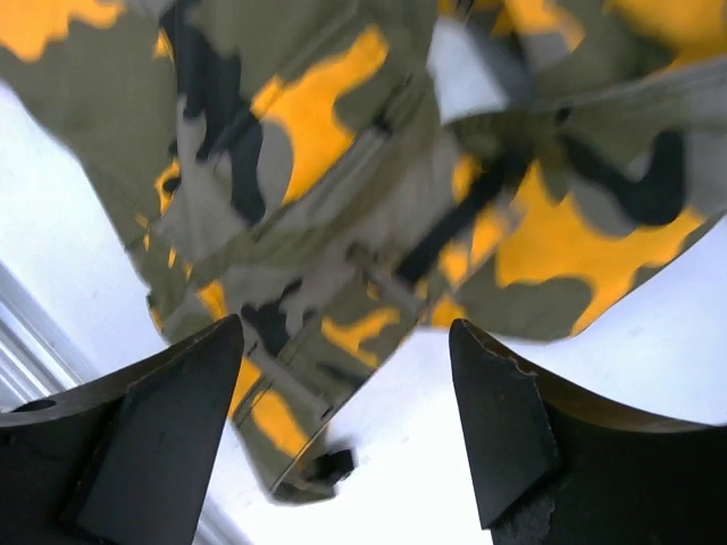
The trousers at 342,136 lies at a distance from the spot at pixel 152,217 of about 0.138 meters.
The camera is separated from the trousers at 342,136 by 0.254 meters.
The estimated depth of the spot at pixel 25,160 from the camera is 0.302 meters.
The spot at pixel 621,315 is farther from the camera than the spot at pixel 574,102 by 0.084 meters.
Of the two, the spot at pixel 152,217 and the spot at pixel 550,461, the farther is the spot at pixel 152,217.
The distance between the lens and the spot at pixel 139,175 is 0.284 meters.
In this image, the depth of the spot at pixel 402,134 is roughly 0.258 meters.
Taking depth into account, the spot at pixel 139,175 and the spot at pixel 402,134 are 0.170 meters apart.
